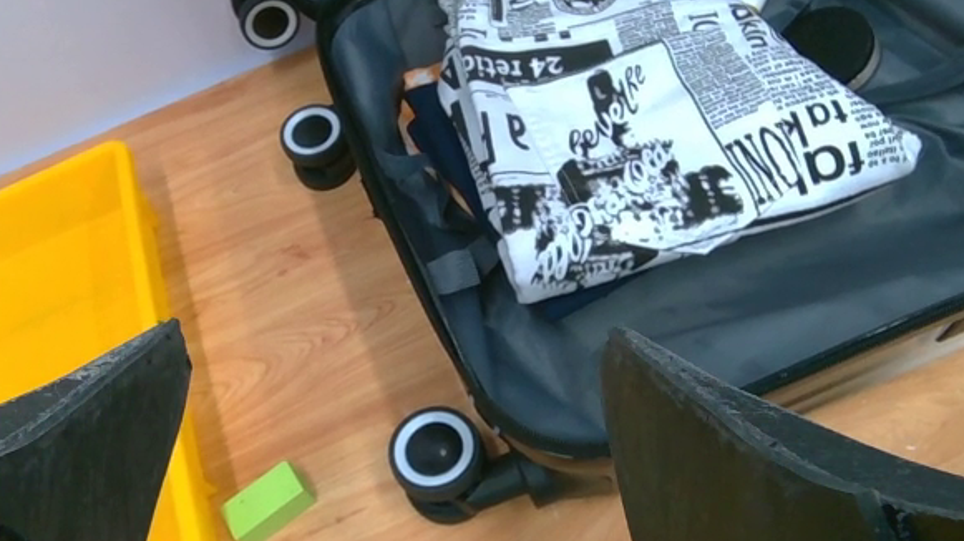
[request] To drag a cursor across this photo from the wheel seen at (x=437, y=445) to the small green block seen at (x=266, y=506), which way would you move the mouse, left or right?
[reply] left
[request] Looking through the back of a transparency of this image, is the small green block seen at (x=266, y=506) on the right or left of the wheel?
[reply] right
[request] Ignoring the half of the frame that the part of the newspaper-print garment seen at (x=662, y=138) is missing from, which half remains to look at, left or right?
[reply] right
